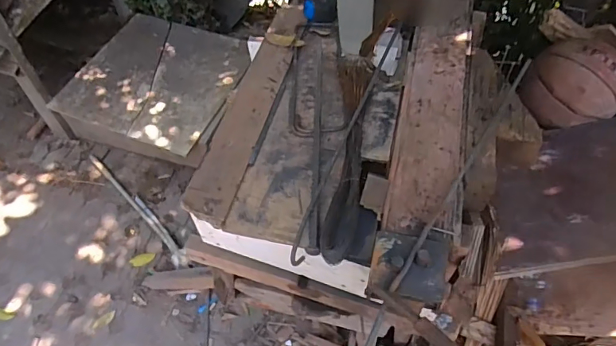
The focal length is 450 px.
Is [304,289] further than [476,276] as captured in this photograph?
No

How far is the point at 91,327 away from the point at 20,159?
29.87 inches

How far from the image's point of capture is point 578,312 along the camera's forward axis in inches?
37.61

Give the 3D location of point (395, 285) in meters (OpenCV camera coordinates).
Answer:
(0.116, 0.148, 0.598)

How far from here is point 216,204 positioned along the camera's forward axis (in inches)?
29.24

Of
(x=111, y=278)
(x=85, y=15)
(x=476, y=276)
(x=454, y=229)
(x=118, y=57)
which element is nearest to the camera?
(x=454, y=229)

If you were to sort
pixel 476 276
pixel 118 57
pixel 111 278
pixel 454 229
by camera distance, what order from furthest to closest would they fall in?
pixel 118 57 > pixel 111 278 > pixel 476 276 > pixel 454 229

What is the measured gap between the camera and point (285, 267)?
79.7 centimetres

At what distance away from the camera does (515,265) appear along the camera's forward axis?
860mm

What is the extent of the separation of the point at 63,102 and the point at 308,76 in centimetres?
110.9

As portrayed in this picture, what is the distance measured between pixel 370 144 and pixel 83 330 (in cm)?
111.8

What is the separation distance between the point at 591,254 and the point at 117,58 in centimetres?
166.0

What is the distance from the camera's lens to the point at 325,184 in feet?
2.448

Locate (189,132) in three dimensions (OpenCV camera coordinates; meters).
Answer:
(-0.399, -0.137, 1.537)

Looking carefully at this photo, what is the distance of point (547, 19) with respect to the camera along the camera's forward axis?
1.126 m

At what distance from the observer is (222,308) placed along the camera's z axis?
1.396 metres

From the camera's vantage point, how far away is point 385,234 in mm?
656

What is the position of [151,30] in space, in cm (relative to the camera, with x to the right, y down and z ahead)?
(-62.8, -57.1, 183.3)

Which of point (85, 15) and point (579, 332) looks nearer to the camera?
point (579, 332)

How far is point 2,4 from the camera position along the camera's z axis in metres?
1.531

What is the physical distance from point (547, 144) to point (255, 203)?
0.756m

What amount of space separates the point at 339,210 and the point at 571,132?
0.705 meters
